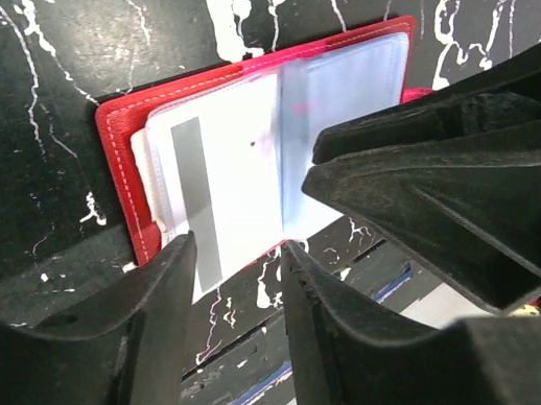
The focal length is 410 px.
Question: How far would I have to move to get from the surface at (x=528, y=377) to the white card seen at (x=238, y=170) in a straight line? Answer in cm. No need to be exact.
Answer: Roughly 15 cm.

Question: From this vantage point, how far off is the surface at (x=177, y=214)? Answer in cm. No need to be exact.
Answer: 16 cm.

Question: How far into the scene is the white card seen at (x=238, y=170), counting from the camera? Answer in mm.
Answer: Looks like 175 mm.

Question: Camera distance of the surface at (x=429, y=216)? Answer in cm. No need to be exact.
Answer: It's 14 cm away.

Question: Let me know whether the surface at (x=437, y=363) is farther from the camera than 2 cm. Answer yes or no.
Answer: Yes

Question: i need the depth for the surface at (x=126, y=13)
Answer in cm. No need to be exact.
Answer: It's about 12 cm away.

